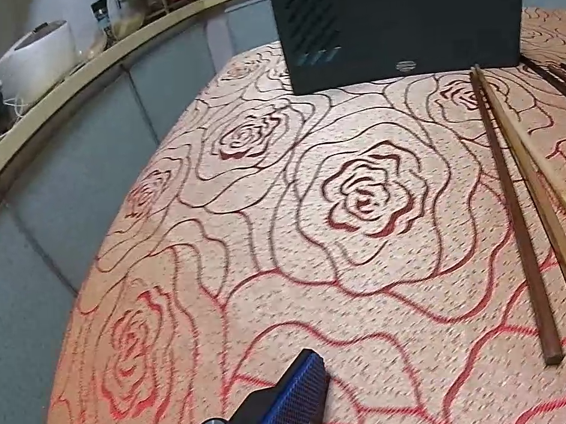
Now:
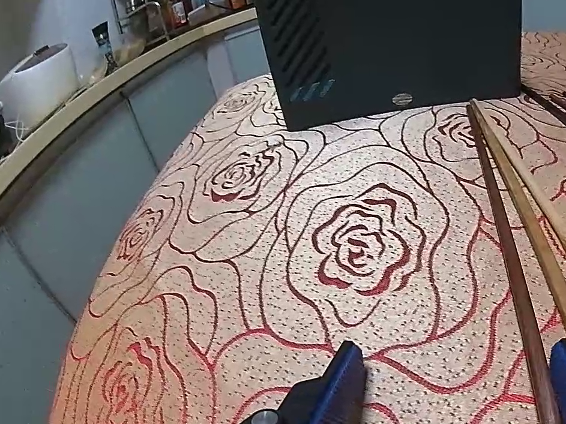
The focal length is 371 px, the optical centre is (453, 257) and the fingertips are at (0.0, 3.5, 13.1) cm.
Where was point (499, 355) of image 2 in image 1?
[497, 290]
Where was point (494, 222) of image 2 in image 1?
[494, 175]
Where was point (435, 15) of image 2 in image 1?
out of view
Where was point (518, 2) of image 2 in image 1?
out of view
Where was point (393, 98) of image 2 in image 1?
[397, 65]
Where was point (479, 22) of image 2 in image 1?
out of view
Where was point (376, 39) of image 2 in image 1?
[382, 8]
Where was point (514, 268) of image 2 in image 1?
[514, 216]
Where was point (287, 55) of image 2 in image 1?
[297, 22]
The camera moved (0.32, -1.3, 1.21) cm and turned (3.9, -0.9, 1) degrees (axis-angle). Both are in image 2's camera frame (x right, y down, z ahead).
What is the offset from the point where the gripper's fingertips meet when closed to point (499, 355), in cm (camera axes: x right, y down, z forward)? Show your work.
Same point in image 1: (497, 290)
Lens distortion: small
Without the rotation = (497, 290) rotated by (-3.9, 0.9, -1) degrees = (504, 315)
Shift in y = 315 − 355 = -40 px
Pixels from centre = 315 − 257 = 58 px
Depth = (focal length × move down − pixels from centre × move ahead) ÷ shift = (371 × (-1.3) − 58 × 1.21) ÷ (-40) = (-482.3 − 70.18) ÷ (-40) = -552.48 ÷ (-40) = 13.8 cm
Right of the camera ≈ 1.8 cm
Down from the camera ≈ 3.8 cm
Offset = (right, down, depth) − fingertips = (1.8, 3.8, 13.8) − (0.0, 3.5, 13.1) = (1.8, 0.3, 0.7) cm
Is that point where the fingertips would close? maybe
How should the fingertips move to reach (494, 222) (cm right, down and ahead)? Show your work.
Same point in image 1: (494, 175)
Lens distortion: small
Without the rotation = (494, 175) rotated by (-3.9, 0.9, -1) degrees = (498, 200)
Shift in y = 200 − 222 = -22 px
Pixels from centre = 200 − 257 = -57 px
Depth = (focal length × move down − pixels from centre × move ahead) ÷ shift = (371 × (-1.3) − (-57) × 1.21) ÷ (-22) = (-482.3 − (-68.97)) ÷ (-22) = -413.33 ÷ (-22) = 18.8 cm
Right of the camera = (x − centre x) × depth ÷ focal length = (494 − 453) × 18.8 ÷ 371 = 2.1 cm
Down from the camera = (y − centre y) × depth ÷ focal length = (222 − 257) × 18.8 ÷ 371 = -1.8 cm
Offset = (right, down, depth) − fingertips = (2.1, -1.8, 18.8) − (0.0, 3.5, 13.1) = (2.1, -5.3, 5.7) cm
Is that point where the fingertips would close? no
